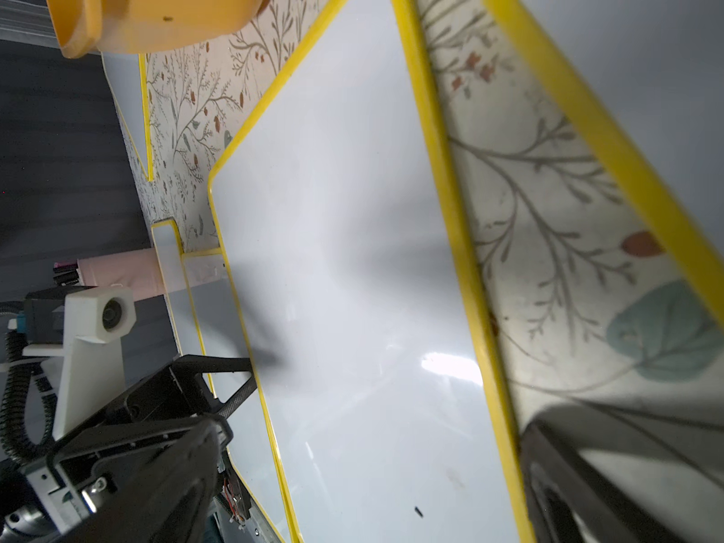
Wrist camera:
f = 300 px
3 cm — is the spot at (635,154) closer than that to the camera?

no

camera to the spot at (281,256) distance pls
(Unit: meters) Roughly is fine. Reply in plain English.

Measured from the camera, the spot at (281,256) is 0.20 m away.

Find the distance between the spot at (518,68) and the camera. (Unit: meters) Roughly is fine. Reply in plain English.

The depth of the spot at (518,68) is 0.08 m.

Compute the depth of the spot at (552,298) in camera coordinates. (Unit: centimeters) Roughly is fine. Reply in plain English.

The spot at (552,298) is at a depth of 8 cm.

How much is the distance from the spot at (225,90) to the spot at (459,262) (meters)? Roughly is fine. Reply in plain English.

Taking depth into account, the spot at (225,90) and the spot at (459,262) are 0.20 m apart.

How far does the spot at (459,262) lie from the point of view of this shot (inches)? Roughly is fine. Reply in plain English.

In camera coordinates, the spot at (459,262) has a depth of 4 in.

